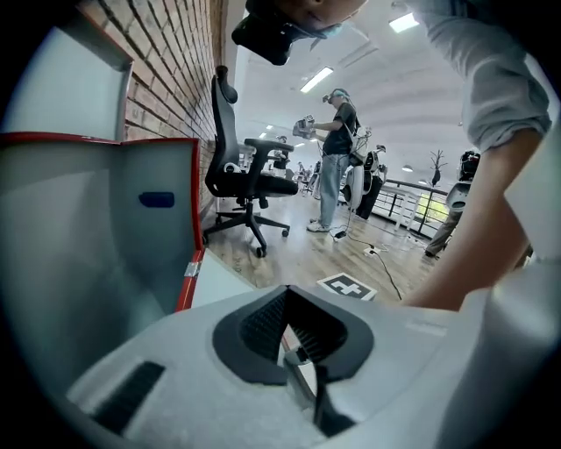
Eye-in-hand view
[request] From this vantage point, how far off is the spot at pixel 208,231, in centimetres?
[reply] approximately 78.3 centimetres
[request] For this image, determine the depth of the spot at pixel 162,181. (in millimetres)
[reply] approximately 188 millimetres
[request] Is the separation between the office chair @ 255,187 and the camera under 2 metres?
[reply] yes
